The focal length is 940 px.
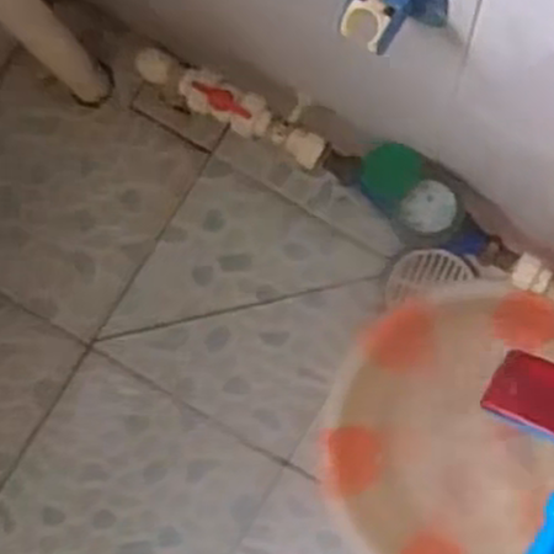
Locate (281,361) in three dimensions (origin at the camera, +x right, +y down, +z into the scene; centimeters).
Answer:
(0.9, 11.4, 128.2)

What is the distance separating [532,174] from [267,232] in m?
0.40

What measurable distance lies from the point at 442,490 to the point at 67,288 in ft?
1.80

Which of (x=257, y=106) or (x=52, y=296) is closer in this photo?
(x=257, y=106)

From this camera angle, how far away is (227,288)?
126.2cm

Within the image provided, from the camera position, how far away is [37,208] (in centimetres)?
133.7

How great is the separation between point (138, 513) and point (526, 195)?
2.140 feet

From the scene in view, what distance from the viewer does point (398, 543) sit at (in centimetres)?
117.1

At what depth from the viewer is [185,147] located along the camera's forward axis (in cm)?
128.8

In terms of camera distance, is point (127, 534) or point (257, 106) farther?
point (127, 534)

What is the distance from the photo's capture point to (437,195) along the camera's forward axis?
104.4 centimetres

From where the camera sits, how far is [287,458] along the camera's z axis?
1254mm

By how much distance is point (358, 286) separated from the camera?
1336 millimetres

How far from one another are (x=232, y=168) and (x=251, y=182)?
46 mm

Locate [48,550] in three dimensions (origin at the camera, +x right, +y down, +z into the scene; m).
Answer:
(-0.286, 0.351, 1.265)

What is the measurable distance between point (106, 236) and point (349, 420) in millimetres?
399

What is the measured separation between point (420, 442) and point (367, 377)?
0.350 feet

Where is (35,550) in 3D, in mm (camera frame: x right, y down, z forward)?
(-303, 349, 1264)

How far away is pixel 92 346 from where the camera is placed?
4.176ft

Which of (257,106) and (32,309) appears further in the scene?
(32,309)

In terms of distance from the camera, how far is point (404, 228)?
3.420 feet
